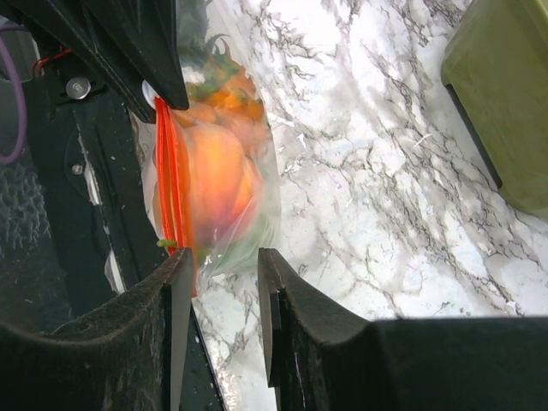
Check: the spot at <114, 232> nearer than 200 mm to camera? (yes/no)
no
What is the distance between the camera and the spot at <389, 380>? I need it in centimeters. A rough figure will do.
4 cm
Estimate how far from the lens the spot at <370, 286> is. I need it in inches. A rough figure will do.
16 in
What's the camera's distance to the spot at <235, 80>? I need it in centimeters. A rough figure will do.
23 cm
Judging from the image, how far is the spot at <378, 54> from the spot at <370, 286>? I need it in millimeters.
267 mm
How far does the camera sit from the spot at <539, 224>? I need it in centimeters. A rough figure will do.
41 cm
